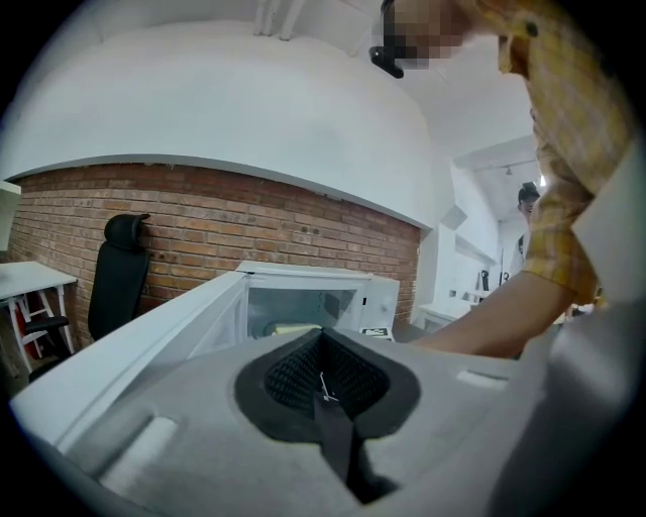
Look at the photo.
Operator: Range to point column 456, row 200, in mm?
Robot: Around 1009 mm.
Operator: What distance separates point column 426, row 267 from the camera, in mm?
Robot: I'd say 1219 mm.
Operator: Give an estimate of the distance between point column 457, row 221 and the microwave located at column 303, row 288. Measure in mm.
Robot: It comes to 1636 mm.
